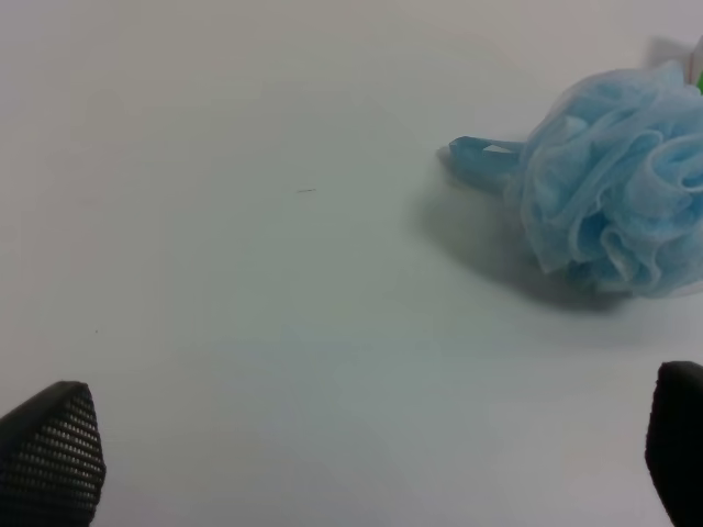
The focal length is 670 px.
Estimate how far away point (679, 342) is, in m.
0.408
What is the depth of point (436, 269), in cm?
42.6
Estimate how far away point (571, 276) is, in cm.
41.7
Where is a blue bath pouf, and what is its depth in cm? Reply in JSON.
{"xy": [615, 181], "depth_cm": 34.0}
